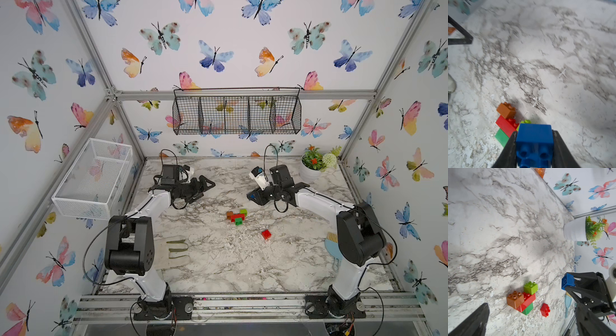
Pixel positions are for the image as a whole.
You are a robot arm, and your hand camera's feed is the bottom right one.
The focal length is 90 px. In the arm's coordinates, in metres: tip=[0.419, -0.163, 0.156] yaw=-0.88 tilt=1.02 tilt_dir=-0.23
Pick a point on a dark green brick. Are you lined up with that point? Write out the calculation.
Dark green brick: at (527, 309)
Spot straight below the gripper: (473, 285)
Error right in the image: about 0.126 m
Error up in the image: about -0.080 m
Image right, in the arm's axes = (cos(yaw), sin(yaw)) = (cos(-0.88), sin(-0.88)) = (0.637, -0.771)
Image up, in the arm's axes = (-sin(yaw), cos(yaw)) = (0.771, 0.637)
Move = error right * image right + error up * image up = 0.126 * (0.637, -0.771) + (-0.080) * (0.771, 0.637) = (0.019, -0.148) m
Goal = tip + move = (0.419, -0.163) + (0.019, -0.148) = (0.438, -0.311) m
Distance to move = sqrt(0.019^2 + (-0.148)^2) = 0.149 m
Lined up (within 0.02 m)? 0.149 >= 0.02, so no
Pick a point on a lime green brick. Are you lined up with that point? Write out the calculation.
Lime green brick: at (530, 287)
Spot straight below the gripper: (473, 285)
Error right in the image: about 0.142 m
Error up in the image: about -0.028 m
Image right, in the arm's axes = (cos(yaw), sin(yaw)) = (cos(-0.88), sin(-0.88)) = (0.637, -0.771)
Image up, in the arm's axes = (-sin(yaw), cos(yaw)) = (0.771, 0.637)
Move = error right * image right + error up * image up = 0.142 * (0.637, -0.771) + (-0.028) * (0.771, 0.637) = (0.069, -0.127) m
Goal = tip + move = (0.419, -0.163) + (0.069, -0.127) = (0.488, -0.290) m
Distance to move = sqrt(0.069^2 + (-0.127)^2) = 0.145 m
Lined up (within 0.02 m)? 0.145 >= 0.02, so no
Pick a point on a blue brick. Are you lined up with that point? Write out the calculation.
Blue brick: at (567, 281)
Spot straight below the gripper: (473, 285)
Error right in the image: about 0.154 m
Error up in the image: about -0.002 m
Image right, in the arm's axes = (cos(yaw), sin(yaw)) = (cos(-0.88), sin(-0.88)) = (0.637, -0.771)
Image up, in the arm's axes = (-sin(yaw), cos(yaw)) = (0.771, 0.637)
Move = error right * image right + error up * image up = 0.154 * (0.637, -0.771) + (-0.002) * (0.771, 0.637) = (0.097, -0.120) m
Goal = tip + move = (0.419, -0.163) + (0.097, -0.120) = (0.516, -0.283) m
Distance to move = sqrt(0.097^2 + (-0.120)^2) = 0.154 m
Lined up (within 0.02 m)? 0.154 >= 0.02, so no
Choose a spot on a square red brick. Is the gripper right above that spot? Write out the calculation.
Square red brick: at (545, 309)
Spot straight below the gripper: (473, 285)
Error right in the image: about 0.248 m
Error up in the image: about -0.128 m
Image right, in the arm's axes = (cos(yaw), sin(yaw)) = (cos(-0.88), sin(-0.88)) = (0.637, -0.771)
Image up, in the arm's axes = (-sin(yaw), cos(yaw)) = (0.771, 0.637)
Move = error right * image right + error up * image up = 0.248 * (0.637, -0.771) + (-0.128) * (0.771, 0.637) = (0.059, -0.273) m
Goal = tip + move = (0.419, -0.163) + (0.059, -0.273) = (0.478, -0.436) m
Distance to move = sqrt(0.059^2 + (-0.273)^2) = 0.279 m
Lined up (within 0.02 m)? 0.279 >= 0.02, so no
